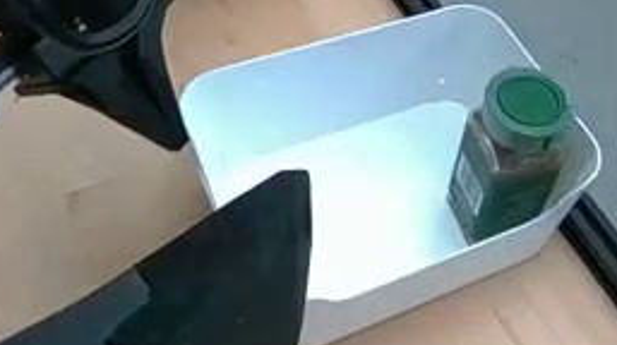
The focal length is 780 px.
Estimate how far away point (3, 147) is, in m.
0.461
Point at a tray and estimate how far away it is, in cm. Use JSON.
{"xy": [356, 197], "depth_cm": 46.1}
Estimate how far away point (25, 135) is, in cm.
46.9
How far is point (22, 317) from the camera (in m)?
0.394
